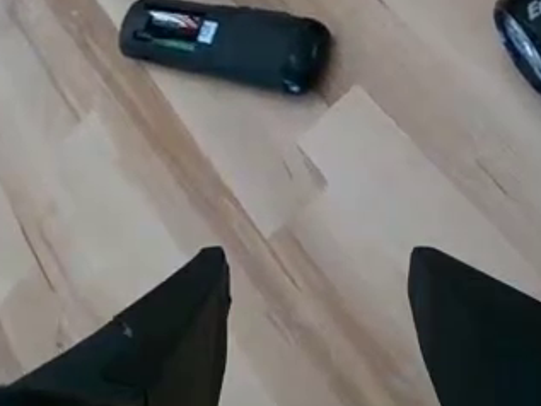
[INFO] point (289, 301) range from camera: 27.7 cm
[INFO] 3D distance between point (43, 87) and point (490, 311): 37.0 cm
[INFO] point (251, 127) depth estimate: 30.4 cm
